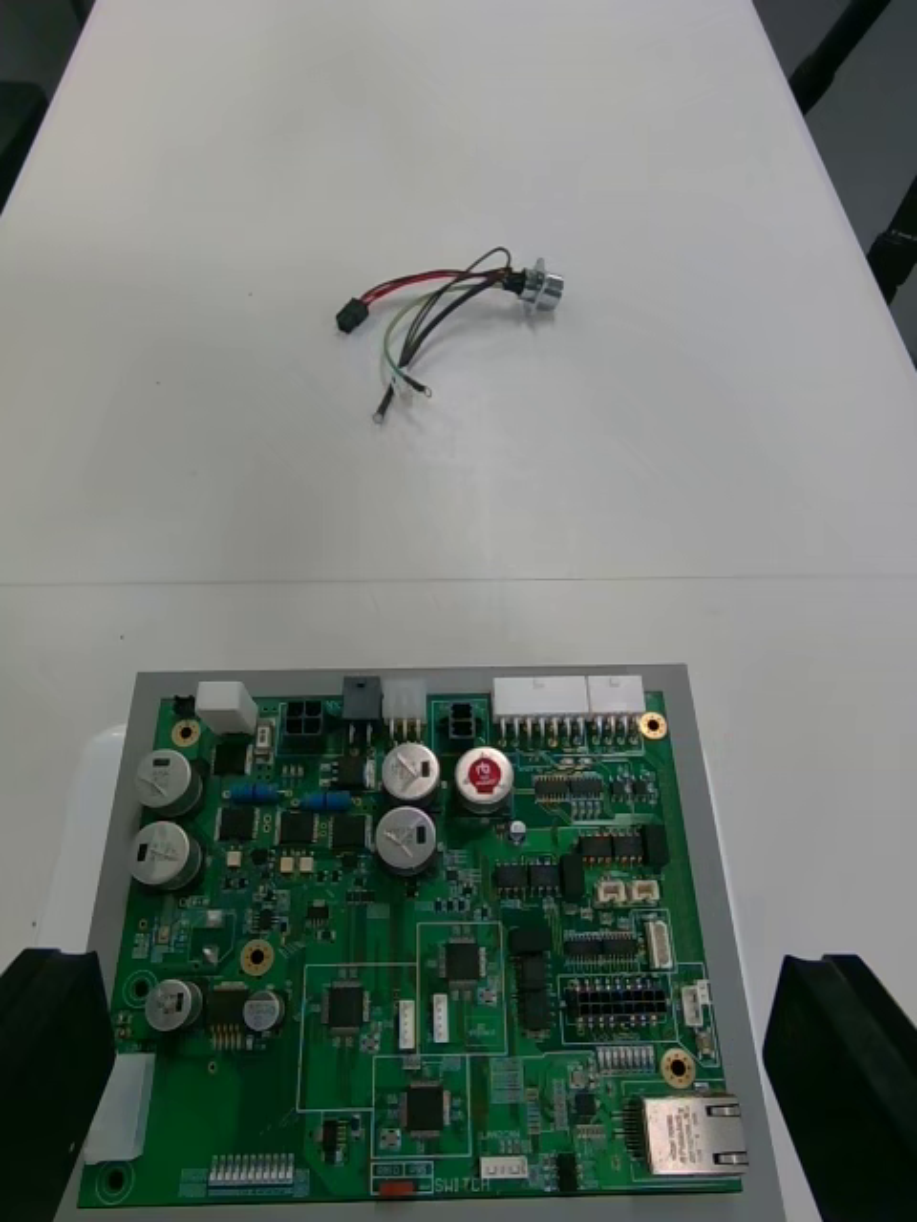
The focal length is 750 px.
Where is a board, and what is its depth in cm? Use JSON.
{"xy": [553, 978], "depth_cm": 21.9}
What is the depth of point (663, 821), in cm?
24.0
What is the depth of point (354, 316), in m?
0.55
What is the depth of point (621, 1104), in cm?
20.5
